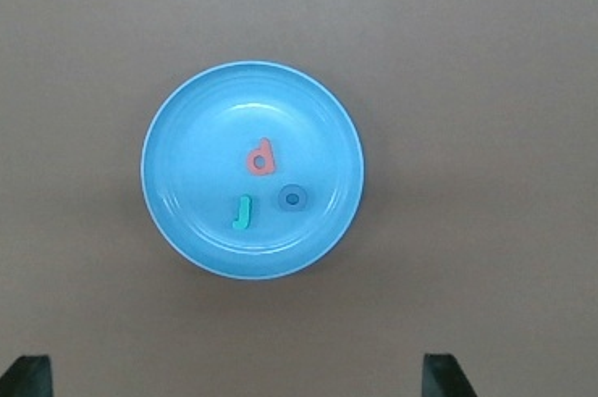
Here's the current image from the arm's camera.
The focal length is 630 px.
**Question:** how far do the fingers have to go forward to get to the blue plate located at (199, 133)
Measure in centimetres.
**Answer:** 41.4 cm.

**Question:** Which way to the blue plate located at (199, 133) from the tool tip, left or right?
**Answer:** Left.

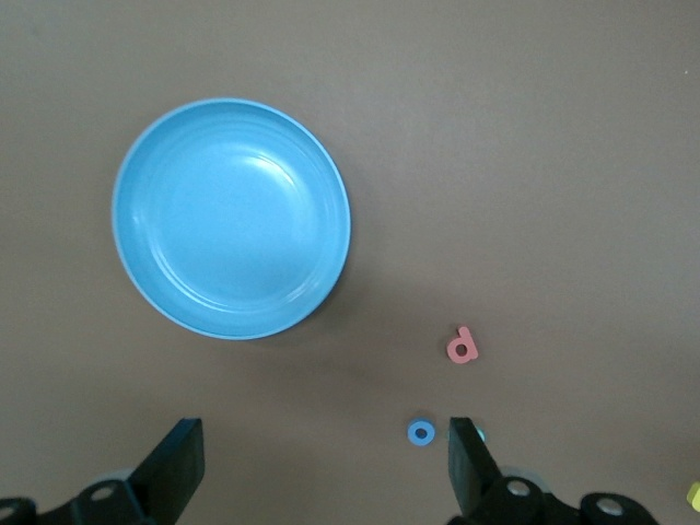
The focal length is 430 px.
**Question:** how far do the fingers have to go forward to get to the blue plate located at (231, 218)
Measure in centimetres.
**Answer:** 21.3 cm.

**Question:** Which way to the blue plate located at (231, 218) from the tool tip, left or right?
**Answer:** Left.

